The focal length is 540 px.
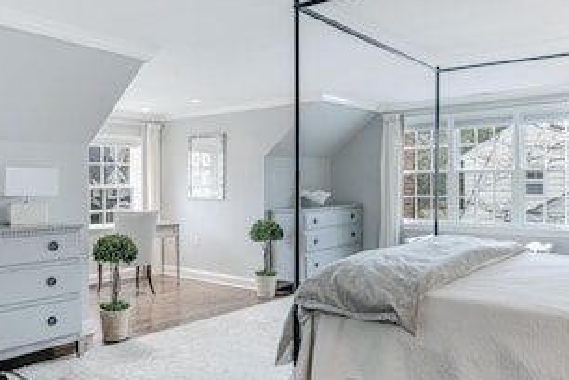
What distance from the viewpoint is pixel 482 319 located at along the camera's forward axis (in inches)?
87.0

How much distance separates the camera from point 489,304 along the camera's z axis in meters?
2.22

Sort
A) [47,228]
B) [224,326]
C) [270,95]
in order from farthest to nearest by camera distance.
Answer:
[270,95] > [224,326] > [47,228]

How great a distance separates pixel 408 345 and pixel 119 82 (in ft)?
9.06

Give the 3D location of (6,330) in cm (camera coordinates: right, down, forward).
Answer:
(-177, 89, 330)

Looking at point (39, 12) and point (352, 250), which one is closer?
point (39, 12)

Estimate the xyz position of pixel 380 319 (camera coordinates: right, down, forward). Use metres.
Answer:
(0.41, 0.56, 2.39)

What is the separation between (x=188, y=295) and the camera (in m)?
5.79

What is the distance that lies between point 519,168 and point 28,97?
4.99 metres

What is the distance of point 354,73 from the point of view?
4.96 m

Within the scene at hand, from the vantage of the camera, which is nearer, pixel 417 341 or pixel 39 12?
pixel 417 341

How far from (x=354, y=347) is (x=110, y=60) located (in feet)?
8.34

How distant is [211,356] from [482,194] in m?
3.93

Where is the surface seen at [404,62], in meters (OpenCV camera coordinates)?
(0.98, -1.07, 4.56)

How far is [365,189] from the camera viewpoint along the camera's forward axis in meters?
7.02

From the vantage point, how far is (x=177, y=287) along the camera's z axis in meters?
6.19

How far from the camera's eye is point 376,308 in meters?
2.39

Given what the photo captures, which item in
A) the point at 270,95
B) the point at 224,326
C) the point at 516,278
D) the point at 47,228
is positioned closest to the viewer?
the point at 516,278

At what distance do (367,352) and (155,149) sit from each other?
5271 millimetres

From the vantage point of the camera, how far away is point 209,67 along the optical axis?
449 cm

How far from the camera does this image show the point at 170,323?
15.2ft

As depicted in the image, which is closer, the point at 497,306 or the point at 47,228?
the point at 497,306

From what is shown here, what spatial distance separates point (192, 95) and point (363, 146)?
94.9 inches
